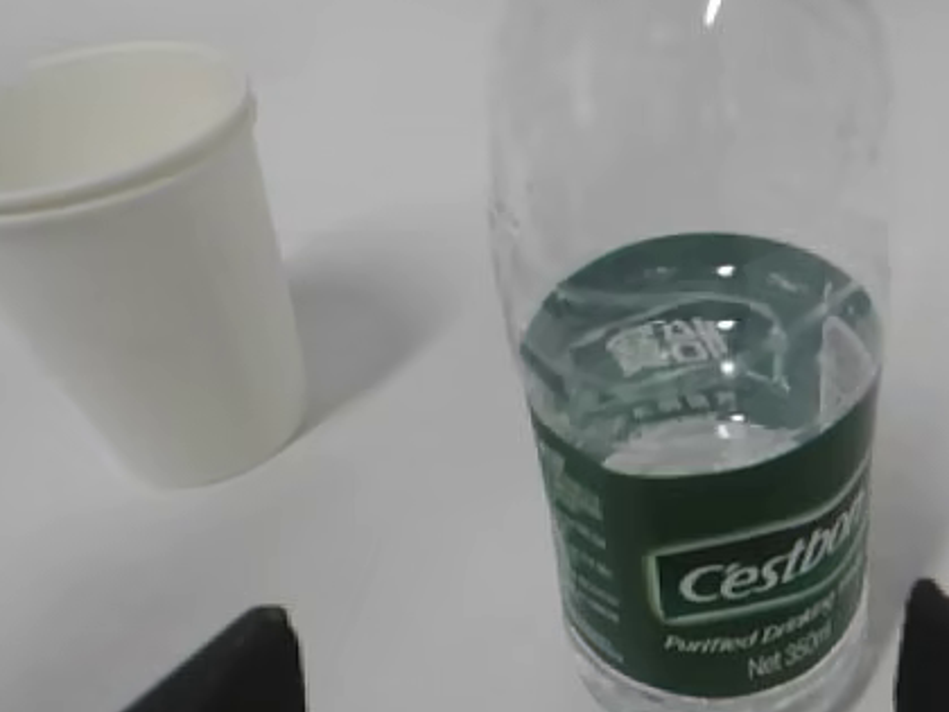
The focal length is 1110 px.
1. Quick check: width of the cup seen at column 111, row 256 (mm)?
63 millimetres
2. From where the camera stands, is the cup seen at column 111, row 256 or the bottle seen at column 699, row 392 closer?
the bottle
